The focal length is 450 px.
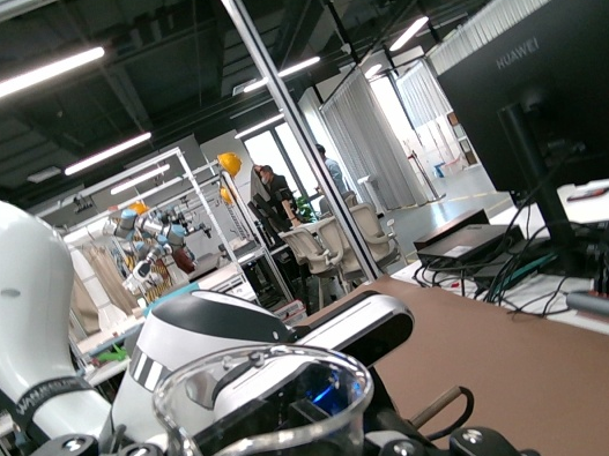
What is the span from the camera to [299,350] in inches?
5.83

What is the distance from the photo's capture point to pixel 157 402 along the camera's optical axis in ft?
0.405

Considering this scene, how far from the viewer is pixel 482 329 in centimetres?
75.8

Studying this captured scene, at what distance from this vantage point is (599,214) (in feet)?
3.371

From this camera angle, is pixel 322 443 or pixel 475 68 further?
pixel 475 68

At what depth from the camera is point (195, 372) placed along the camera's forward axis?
0.139m

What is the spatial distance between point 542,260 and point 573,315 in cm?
22.2

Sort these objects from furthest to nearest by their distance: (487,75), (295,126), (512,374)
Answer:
(295,126) > (487,75) > (512,374)

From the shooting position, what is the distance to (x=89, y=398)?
1.223ft

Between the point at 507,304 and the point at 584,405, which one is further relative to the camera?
the point at 507,304

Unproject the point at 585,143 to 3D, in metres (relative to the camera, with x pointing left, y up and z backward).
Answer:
(-0.487, 0.146, -0.764)

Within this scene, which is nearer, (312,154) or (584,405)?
(584,405)

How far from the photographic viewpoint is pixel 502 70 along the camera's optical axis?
2.776ft

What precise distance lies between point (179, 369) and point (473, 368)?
0.618 meters

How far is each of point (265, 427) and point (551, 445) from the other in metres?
0.444

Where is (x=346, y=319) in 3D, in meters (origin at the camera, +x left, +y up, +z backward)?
(-0.023, -0.050, -0.245)

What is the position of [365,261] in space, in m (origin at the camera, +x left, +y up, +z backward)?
(-0.191, -0.105, -1.387)

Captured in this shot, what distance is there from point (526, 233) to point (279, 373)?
43.95 inches

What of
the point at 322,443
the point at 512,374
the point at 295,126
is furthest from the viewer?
the point at 295,126

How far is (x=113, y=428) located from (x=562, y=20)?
80.4 centimetres

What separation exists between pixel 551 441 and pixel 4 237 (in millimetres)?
576

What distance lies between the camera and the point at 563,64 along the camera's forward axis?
727mm

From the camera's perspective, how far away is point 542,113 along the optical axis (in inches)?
31.98
